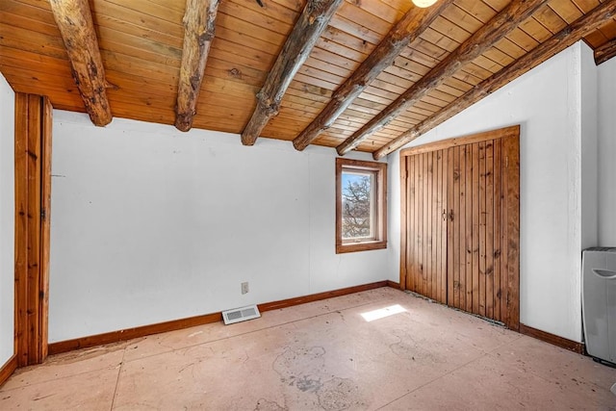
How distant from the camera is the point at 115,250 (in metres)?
2.47

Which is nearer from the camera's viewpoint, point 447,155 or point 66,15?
point 66,15

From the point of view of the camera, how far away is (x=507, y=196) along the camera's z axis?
2758 mm

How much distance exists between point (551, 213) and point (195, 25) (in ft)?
10.7

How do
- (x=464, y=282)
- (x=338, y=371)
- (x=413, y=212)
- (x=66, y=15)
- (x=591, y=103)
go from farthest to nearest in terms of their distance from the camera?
(x=413, y=212) > (x=464, y=282) > (x=591, y=103) > (x=338, y=371) > (x=66, y=15)

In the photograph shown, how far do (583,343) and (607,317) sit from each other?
0.32m

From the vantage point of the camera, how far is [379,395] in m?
1.79

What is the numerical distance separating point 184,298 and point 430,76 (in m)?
3.25

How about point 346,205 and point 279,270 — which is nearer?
point 279,270

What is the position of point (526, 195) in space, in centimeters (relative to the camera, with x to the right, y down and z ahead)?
(215, -9, 263)

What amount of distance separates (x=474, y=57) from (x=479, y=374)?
251 cm

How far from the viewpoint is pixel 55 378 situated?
1941 millimetres

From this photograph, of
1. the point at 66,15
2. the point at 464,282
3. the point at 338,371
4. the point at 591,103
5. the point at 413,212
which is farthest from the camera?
the point at 413,212

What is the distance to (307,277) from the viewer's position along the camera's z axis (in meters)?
3.51

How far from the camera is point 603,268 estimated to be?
83.8 inches

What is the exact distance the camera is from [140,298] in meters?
2.56

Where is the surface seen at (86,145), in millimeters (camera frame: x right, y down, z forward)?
(-1977, -532, 2383)

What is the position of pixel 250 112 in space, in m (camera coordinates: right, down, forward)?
(-0.58, -0.94, 2.69)

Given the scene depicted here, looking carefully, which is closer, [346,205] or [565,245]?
[565,245]

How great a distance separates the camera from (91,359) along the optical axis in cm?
218

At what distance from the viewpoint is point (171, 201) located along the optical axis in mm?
2701

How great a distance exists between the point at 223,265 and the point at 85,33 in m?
2.20

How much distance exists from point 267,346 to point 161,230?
151cm
